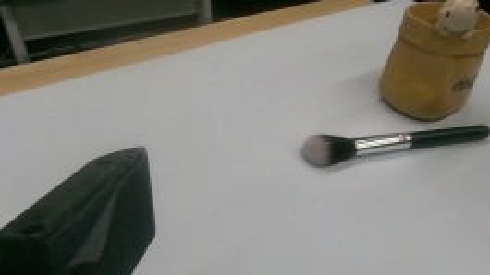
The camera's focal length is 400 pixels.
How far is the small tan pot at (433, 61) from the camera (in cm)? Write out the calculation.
Physical size ≈ 7.0 cm
Edges: (394, 45), (476, 75)
Size in the image = √((476 - 394)² + (75 - 45)²) = 87 px
Distance = focal length × physical size / size in the image = 400 × 7.0 / 87 = 32.2 cm
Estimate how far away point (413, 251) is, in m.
0.228
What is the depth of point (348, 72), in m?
0.404
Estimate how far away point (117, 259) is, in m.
0.079
